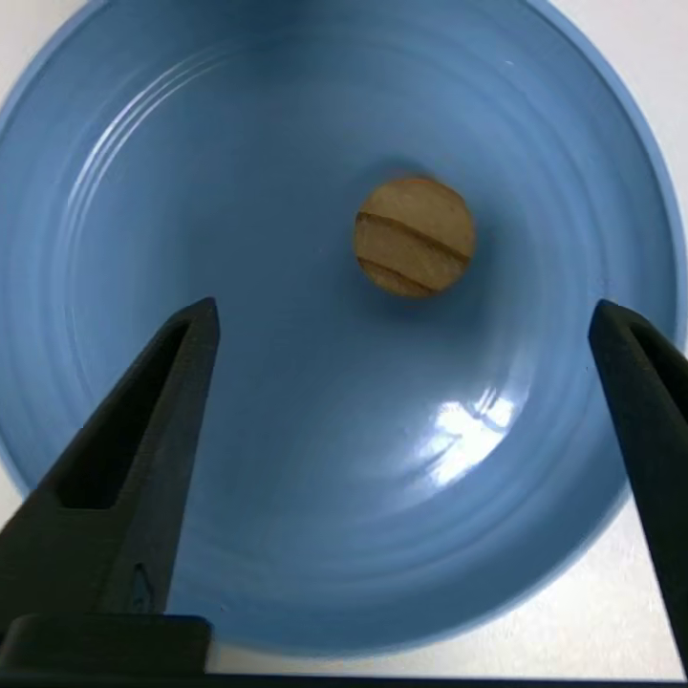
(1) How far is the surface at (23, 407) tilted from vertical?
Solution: 28 deg
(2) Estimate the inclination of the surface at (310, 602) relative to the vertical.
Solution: 43 deg
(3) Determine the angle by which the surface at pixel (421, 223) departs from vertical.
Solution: 88 deg
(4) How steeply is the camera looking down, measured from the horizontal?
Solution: 82 deg
